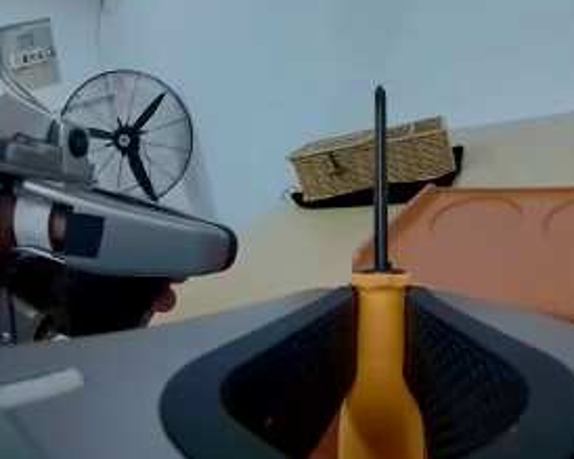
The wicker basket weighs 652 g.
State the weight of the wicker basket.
The wicker basket weighs 652 g.
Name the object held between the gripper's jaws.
an orange-handled screwdriver
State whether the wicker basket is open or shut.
shut
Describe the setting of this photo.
It is an indoor room with pale bluish walls and a large fan.
Distance of the handle @ <378, 390> relative to the point at <432, 78>?
about 0.837m
